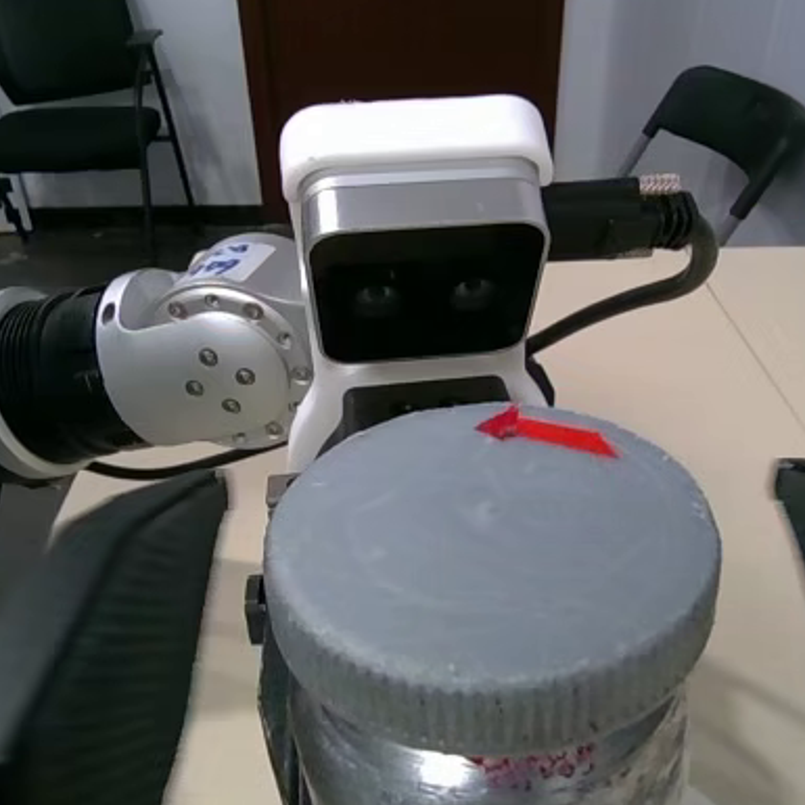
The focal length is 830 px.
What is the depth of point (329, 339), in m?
0.162
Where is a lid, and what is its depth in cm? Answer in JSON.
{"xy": [481, 592], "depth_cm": 7.6}
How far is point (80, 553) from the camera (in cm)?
7.2
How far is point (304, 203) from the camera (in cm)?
14.6
